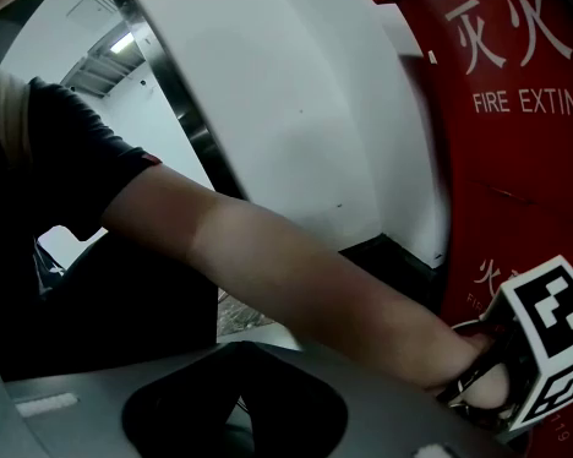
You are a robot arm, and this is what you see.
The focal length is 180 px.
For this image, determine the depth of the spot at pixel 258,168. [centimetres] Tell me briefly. The spot at pixel 258,168 sits 42.0 centimetres from the camera.
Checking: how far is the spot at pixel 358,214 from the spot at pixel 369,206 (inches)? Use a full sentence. The segment joining the spot at pixel 358,214 and the spot at pixel 369,206 has a length of 1.4 inches.
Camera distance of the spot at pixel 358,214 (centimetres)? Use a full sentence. From where the picture was taken, the spot at pixel 358,214 is about 48.7 centimetres away.
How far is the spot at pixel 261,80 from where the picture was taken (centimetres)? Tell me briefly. The spot at pixel 261,80 sits 35.6 centimetres from the camera.
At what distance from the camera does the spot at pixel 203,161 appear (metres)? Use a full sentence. The camera sees the spot at pixel 203,161 at a depth of 0.377 metres.
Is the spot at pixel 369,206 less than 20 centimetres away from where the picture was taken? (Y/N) N.
